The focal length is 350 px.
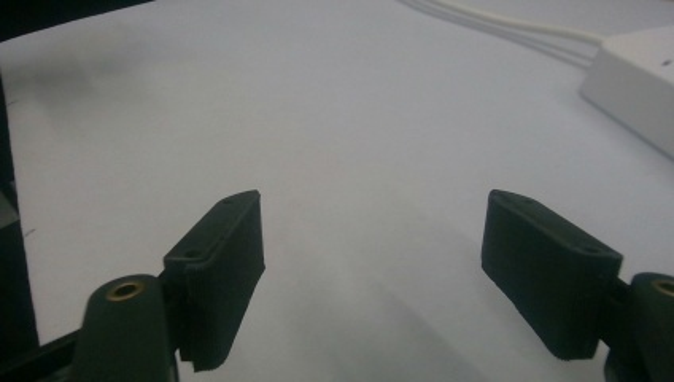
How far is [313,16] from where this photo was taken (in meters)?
0.379

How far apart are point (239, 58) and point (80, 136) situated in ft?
0.472

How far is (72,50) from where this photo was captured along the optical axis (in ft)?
1.234

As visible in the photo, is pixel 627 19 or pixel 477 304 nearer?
pixel 477 304

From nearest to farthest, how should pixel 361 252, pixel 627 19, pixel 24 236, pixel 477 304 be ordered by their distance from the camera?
pixel 477 304, pixel 361 252, pixel 24 236, pixel 627 19

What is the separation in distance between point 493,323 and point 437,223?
0.048m

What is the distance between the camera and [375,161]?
0.193m

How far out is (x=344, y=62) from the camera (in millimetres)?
287

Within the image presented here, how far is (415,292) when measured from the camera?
0.134 meters

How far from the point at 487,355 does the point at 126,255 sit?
0.158m

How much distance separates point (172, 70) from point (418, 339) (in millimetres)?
305

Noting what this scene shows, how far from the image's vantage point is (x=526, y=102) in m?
0.219

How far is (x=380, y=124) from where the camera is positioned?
0.218 meters

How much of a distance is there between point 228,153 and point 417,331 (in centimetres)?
14.9

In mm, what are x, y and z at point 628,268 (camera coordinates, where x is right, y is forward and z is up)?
(112, 132, -30)

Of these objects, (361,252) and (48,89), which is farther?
(48,89)

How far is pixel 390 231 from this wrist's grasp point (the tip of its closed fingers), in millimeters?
48

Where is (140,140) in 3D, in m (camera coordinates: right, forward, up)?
(-0.132, 0.231, 0.033)

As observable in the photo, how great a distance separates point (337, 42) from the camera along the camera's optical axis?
319mm

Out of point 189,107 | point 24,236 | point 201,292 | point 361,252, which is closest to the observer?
point 201,292

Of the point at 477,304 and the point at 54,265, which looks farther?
the point at 54,265

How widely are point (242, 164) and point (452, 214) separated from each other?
11.9 cm

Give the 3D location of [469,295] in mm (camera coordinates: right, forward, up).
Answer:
(51, 131, -40)

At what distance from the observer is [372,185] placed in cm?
17.9

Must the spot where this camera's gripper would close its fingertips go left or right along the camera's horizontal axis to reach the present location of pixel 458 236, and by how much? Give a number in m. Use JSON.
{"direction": "right", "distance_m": 0.045}

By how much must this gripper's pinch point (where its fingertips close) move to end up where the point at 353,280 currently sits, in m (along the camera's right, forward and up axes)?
(-0.002, 0.028, -0.030)

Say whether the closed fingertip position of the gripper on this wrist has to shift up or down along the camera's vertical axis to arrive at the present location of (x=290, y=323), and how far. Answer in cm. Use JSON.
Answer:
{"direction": "down", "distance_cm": 4.3}
